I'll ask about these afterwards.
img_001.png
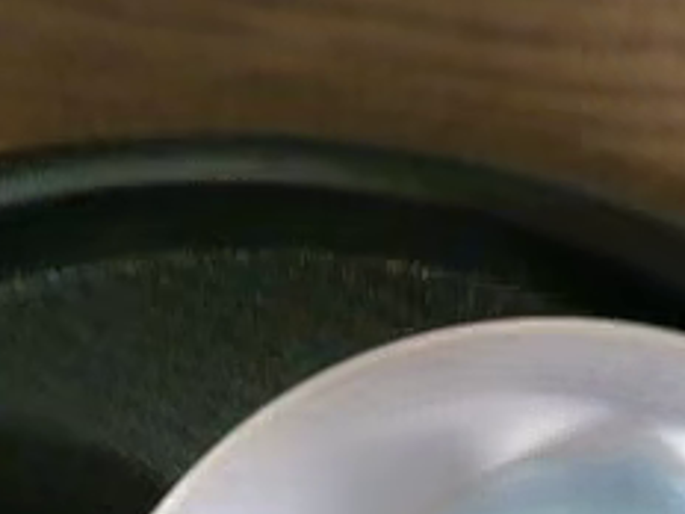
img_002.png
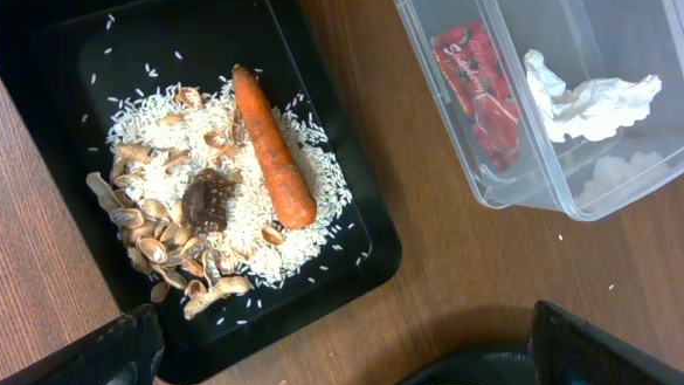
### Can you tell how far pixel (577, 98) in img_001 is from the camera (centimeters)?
about 16.9 cm

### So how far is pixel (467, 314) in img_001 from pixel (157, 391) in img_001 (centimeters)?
about 5.7 cm

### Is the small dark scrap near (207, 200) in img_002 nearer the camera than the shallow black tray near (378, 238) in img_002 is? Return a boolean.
true

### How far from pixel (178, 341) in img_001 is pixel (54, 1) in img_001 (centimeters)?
about 7.2 cm

